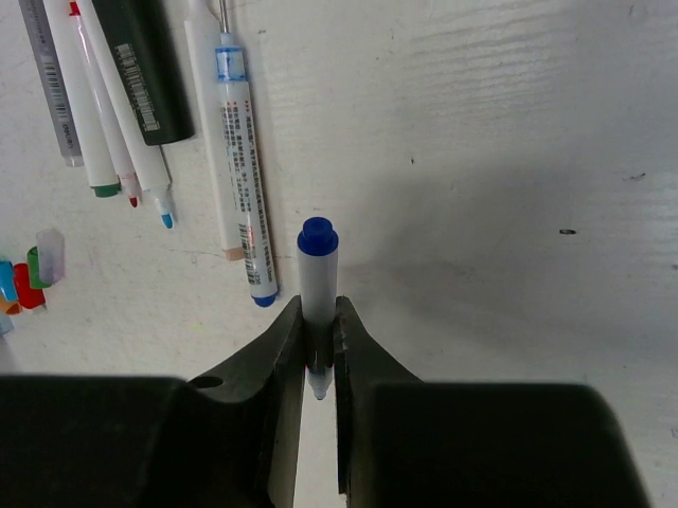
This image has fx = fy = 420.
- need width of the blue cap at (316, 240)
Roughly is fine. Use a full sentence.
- The width of the blue cap at (316, 240) is 10 mm.
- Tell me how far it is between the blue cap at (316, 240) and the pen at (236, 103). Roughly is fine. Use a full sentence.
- The vector from the blue cap at (316, 240) to the pen at (236, 103) has a length of 74 mm.
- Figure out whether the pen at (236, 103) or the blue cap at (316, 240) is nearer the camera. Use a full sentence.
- Looking at the blue cap at (316, 240) and the pen at (236, 103), the camera sits closer to the blue cap.
